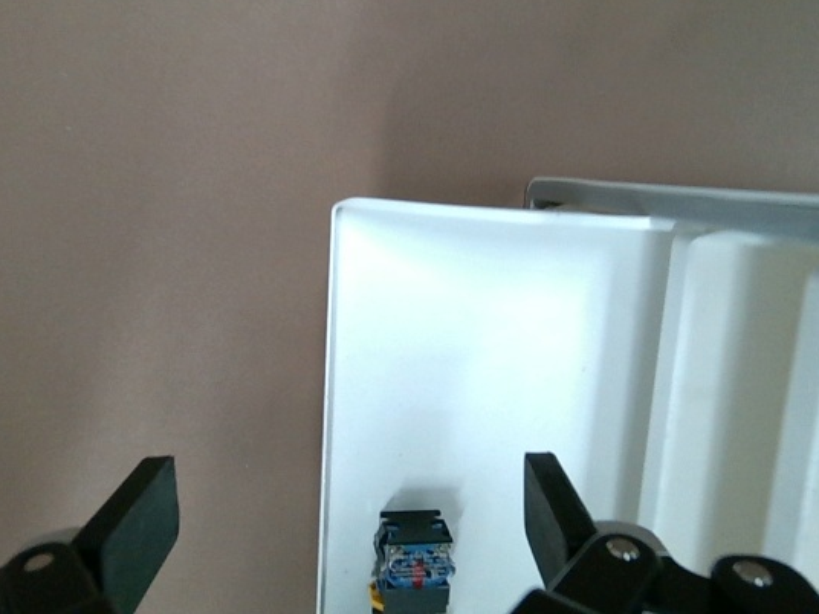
Prompt: Would you say the button at (x=414, y=559) is left or right of the gripper?
Options: left | right
Response: right

Prompt: What is the projected distance from the fingertips to the button at (x=414, y=559) along the approach direction?
Options: 0.026 metres | 0.053 metres | 0.106 metres
Response: 0.106 metres

